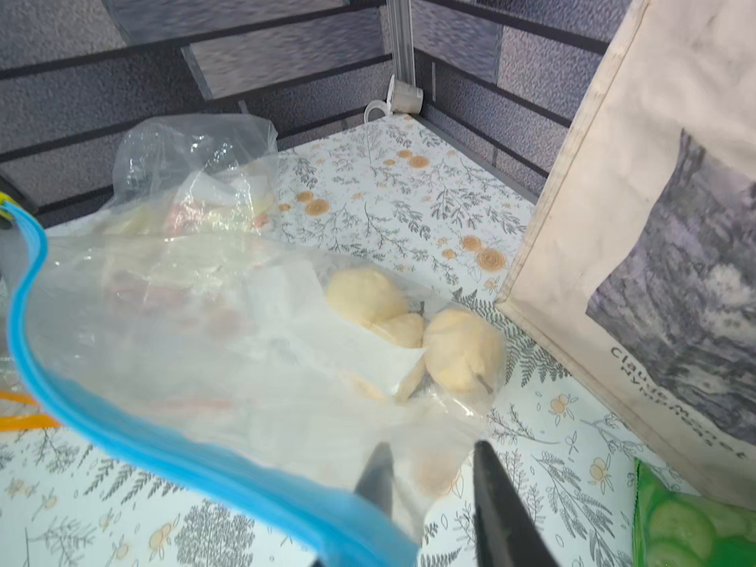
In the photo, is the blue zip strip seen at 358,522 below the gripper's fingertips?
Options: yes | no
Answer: yes
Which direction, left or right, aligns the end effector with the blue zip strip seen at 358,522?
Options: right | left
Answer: left
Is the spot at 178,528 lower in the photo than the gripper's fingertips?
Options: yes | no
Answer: yes
